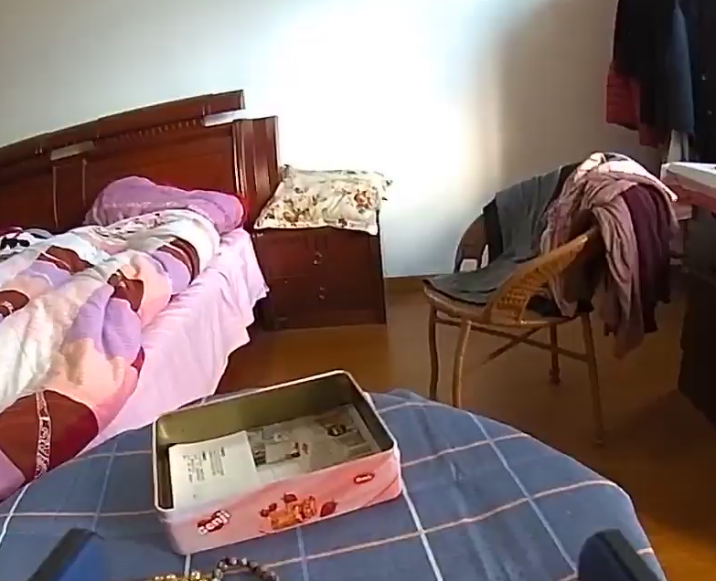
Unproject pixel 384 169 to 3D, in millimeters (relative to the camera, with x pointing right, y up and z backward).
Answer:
(126, 575, -2614)

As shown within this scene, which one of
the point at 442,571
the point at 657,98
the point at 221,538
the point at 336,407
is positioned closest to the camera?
the point at 442,571

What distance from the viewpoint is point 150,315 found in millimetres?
1330

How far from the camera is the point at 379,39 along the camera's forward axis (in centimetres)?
243.6

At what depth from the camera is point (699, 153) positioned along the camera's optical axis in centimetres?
188.9

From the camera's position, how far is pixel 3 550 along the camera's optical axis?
0.376 metres

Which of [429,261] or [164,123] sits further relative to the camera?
[429,261]

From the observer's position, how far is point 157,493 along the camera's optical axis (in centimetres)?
39.5

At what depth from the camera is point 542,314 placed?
4.357 ft

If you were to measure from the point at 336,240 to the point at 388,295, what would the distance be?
53.1 cm

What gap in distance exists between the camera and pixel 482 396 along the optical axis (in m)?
1.752

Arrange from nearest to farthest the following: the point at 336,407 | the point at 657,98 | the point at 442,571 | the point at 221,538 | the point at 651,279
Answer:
1. the point at 442,571
2. the point at 221,538
3. the point at 336,407
4. the point at 651,279
5. the point at 657,98

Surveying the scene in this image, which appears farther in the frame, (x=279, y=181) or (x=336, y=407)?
(x=279, y=181)

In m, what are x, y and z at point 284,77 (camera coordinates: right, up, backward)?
(-0.330, 1.009, -2.484)

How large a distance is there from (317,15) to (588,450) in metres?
2.147

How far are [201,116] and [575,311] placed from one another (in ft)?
6.116

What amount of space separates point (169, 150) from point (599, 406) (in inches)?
80.17

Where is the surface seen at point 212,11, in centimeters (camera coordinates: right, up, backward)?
(-66.7, 135.7, -238.4)

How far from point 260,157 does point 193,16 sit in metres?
0.829

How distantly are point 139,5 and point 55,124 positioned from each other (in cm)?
74.4

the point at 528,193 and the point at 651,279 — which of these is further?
the point at 528,193

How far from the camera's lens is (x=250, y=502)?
0.395 meters

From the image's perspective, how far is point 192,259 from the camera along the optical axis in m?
1.722
